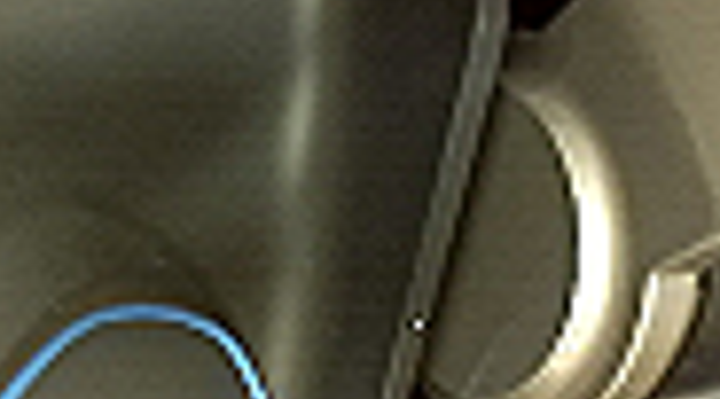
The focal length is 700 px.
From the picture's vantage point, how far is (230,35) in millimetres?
202

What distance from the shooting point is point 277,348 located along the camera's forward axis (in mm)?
232

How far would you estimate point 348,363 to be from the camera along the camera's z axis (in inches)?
9.14

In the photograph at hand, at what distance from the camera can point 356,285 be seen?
22.6cm

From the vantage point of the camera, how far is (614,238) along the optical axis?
0.597ft

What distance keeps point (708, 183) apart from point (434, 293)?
0.085 m

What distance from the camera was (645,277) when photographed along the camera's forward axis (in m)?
0.179

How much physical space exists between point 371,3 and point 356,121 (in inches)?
1.33

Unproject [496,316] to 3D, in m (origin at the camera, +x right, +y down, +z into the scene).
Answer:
(0.039, 0.034, 0.209)

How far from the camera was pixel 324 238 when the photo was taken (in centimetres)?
22.5

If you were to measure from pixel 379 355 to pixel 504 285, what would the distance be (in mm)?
49

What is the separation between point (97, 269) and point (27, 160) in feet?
0.122

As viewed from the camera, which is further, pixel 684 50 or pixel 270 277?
pixel 270 277

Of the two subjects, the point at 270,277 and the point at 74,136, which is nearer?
the point at 74,136

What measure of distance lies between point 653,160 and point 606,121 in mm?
16

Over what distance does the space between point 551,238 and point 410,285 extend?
0.046 m

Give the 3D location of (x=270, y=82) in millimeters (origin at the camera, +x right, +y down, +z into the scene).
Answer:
(-27, -35, 211)

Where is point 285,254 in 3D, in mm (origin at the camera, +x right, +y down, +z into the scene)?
(-24, 18, 225)

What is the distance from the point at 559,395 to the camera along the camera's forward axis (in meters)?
0.194

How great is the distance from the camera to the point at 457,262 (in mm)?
222

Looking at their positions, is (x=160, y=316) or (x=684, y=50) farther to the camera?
(x=160, y=316)
